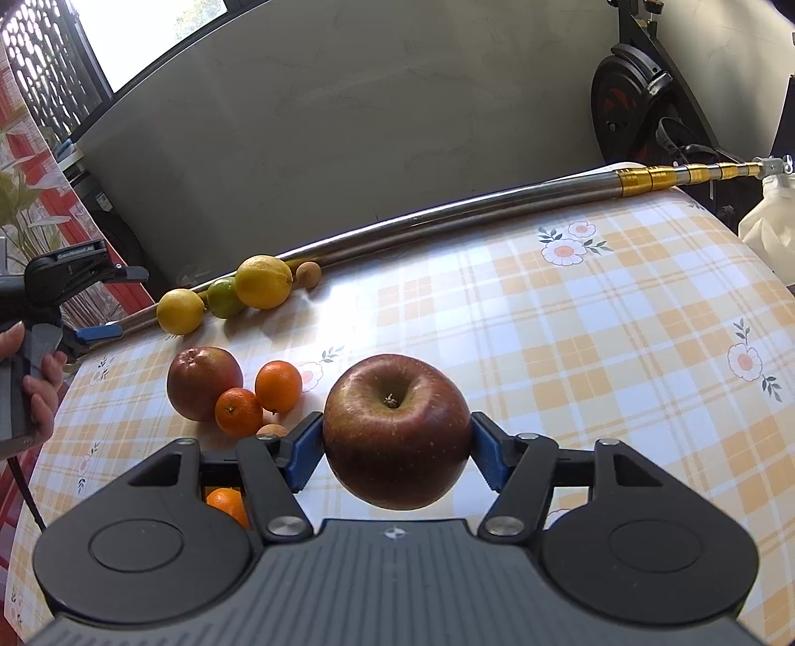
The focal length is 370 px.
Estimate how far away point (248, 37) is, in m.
0.908
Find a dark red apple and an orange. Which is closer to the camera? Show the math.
Dark red apple: pixel (398, 422), depth ≈ 11.4 cm
Orange: pixel (226, 502), depth ≈ 18.5 cm
Comparison: 11.4 < 18.5
Closer to the camera: dark red apple
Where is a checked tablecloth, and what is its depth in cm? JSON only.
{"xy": [596, 348], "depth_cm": 22.0}
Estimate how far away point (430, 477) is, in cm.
11.1
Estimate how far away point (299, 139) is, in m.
1.204
